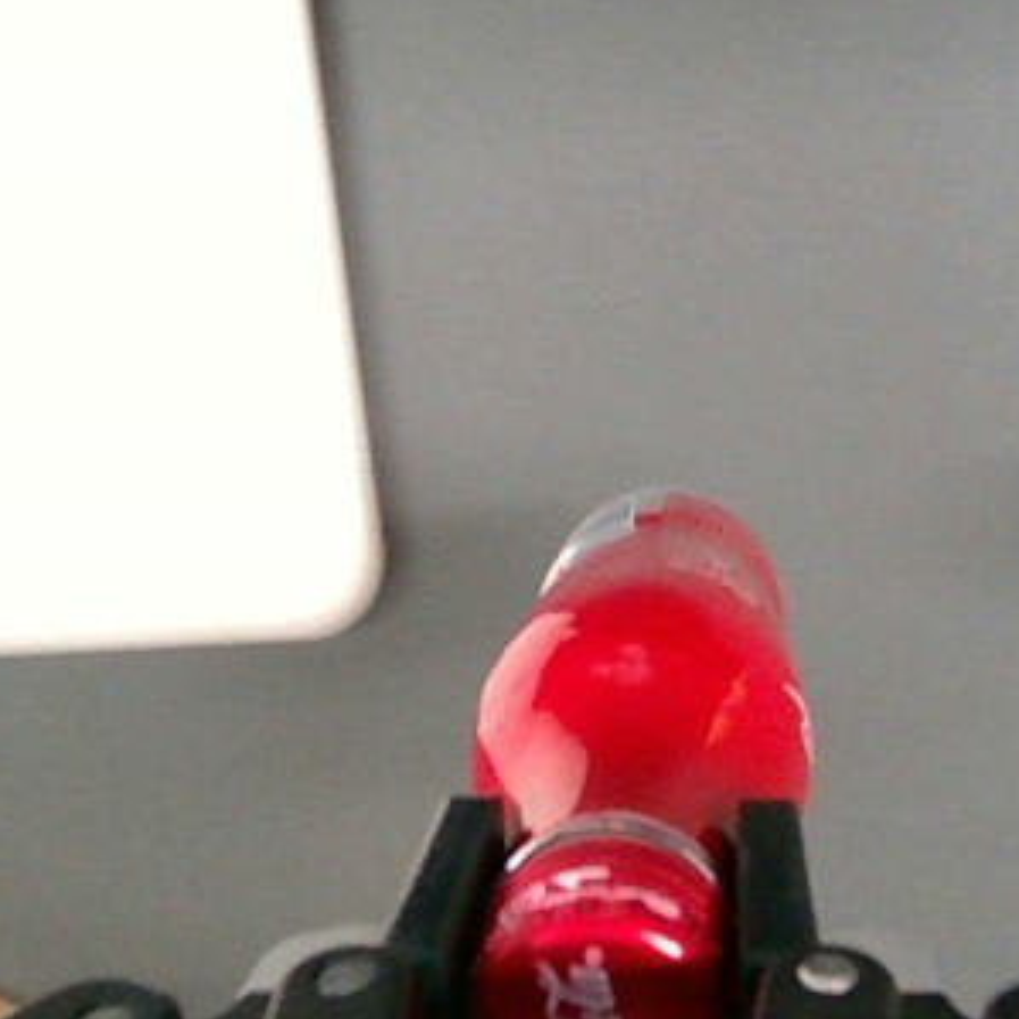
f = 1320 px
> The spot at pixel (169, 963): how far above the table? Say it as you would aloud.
Zero centimetres
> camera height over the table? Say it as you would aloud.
Forty-seven centimetres
